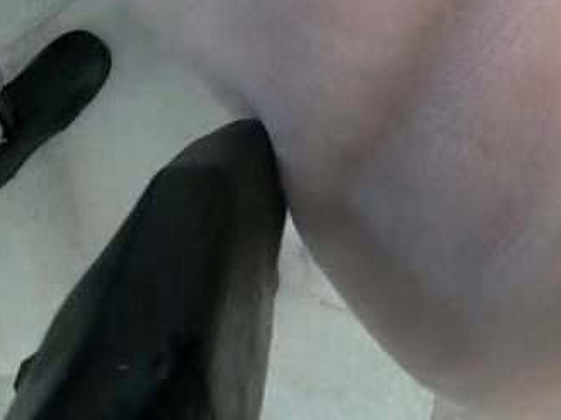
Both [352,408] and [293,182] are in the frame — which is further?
[352,408]

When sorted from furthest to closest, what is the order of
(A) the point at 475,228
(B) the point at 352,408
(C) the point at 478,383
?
(B) the point at 352,408 > (C) the point at 478,383 > (A) the point at 475,228

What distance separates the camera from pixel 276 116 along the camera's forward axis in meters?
0.079

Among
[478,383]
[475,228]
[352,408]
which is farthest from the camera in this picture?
[352,408]

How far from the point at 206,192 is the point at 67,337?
1.8cm

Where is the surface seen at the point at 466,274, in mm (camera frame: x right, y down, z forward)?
(21, 7, 77)

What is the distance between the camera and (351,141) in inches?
2.95

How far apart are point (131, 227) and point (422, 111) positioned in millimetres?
31

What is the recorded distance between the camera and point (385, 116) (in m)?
0.071

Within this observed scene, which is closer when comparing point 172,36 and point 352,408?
point 172,36

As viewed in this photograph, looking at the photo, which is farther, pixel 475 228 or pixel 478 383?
pixel 478 383

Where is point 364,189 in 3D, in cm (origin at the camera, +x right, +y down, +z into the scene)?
(1.0, -0.3, 7.9)

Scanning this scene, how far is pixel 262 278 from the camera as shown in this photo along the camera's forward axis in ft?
0.239

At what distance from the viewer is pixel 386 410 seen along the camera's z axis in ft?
2.164

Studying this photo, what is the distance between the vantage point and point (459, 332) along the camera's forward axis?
8.7cm

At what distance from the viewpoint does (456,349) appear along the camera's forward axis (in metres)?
0.091

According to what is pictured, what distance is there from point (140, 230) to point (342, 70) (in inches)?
1.00

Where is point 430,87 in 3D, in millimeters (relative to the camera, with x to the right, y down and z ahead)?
(15, -12, 66)

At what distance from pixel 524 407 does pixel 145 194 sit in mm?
66

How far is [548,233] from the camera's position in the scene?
6.8 centimetres

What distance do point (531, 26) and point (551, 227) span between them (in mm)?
21

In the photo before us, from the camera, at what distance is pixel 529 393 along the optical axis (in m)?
0.098
